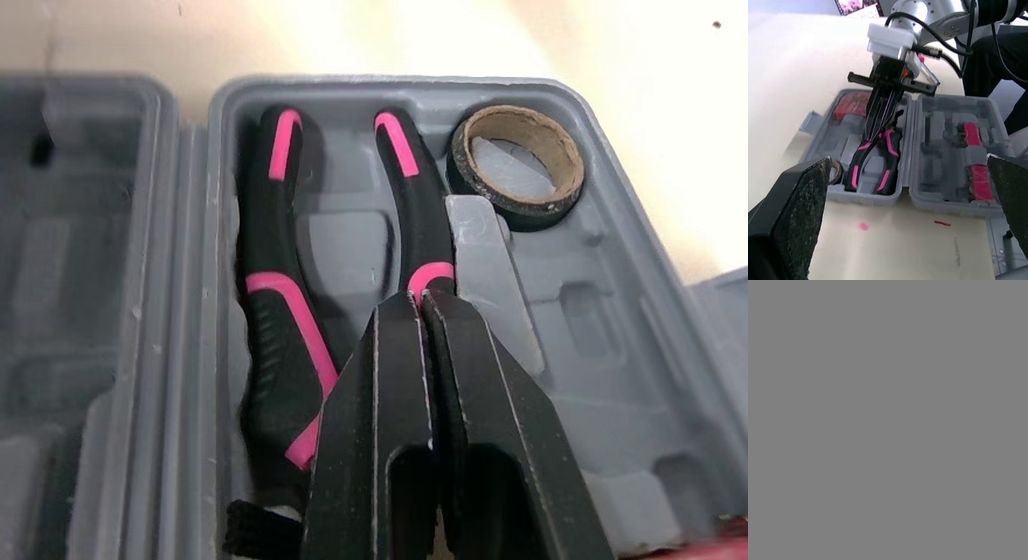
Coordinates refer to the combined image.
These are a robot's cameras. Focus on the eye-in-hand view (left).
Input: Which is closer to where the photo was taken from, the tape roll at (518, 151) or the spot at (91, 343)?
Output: the spot at (91, 343)
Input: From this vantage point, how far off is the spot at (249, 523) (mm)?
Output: ~79 mm
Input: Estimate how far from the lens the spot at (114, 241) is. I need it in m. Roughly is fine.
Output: ~0.11 m
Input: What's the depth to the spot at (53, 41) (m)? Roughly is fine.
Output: ~0.16 m
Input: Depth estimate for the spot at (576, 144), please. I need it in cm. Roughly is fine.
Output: ~14 cm
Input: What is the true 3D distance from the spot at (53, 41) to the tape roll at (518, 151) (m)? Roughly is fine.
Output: ~0.16 m
